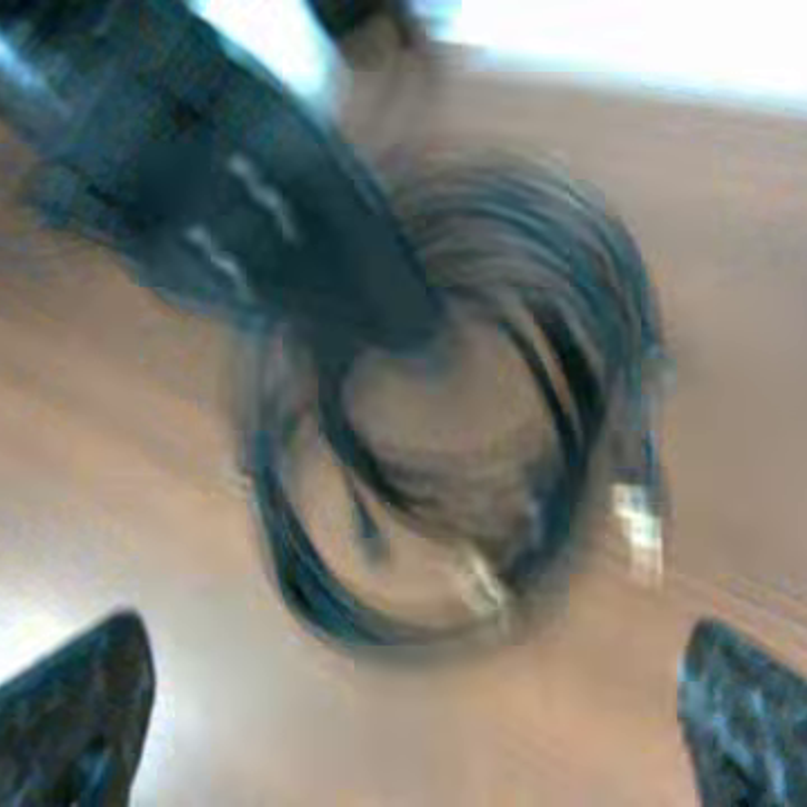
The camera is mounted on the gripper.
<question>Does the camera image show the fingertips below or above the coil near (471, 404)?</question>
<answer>The fingertips appear below the coil near (471, 404) in the camera image.</answer>
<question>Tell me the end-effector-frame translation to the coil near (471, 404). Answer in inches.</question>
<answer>Go 1.2 inches right, 4.8 inches down and 13.6 inches forward.</answer>
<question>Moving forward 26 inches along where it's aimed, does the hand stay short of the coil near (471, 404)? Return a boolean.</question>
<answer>False</answer>
